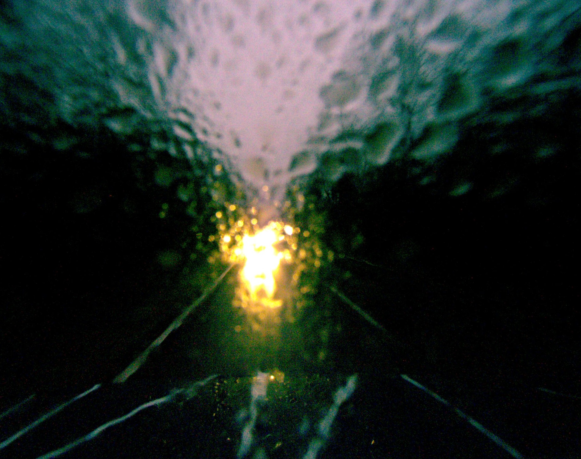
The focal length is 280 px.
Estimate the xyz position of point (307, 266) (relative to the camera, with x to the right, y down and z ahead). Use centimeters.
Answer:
(80, 172, 1284)

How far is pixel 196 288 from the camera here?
8.77 meters

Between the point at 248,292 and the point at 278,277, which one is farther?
the point at 278,277

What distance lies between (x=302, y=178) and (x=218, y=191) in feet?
76.7

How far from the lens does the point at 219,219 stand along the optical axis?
5299cm

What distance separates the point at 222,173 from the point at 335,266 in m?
50.2

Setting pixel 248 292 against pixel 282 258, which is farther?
pixel 282 258

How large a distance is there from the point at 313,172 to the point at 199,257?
4829cm

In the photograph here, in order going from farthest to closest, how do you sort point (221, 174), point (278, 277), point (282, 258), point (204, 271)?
point (221, 174)
point (282, 258)
point (204, 271)
point (278, 277)

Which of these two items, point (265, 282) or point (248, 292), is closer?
point (248, 292)

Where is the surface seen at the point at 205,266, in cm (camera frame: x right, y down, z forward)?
(-456, 198, 1440)

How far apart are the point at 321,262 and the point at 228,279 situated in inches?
242

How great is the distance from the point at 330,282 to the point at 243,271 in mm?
4521

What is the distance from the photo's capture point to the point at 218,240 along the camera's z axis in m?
49.2

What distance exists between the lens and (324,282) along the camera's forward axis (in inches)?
353

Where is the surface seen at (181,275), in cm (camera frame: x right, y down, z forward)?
(-481, 201, 1179)

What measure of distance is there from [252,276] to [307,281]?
2.43 meters

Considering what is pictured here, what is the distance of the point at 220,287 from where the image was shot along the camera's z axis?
8435 millimetres

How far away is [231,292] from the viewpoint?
7.53 metres

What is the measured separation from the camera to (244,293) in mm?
7474

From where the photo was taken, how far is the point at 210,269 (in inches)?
536

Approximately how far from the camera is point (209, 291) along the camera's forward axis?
25.7 ft

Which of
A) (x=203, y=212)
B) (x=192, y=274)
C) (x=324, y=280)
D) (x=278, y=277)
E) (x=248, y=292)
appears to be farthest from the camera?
(x=203, y=212)
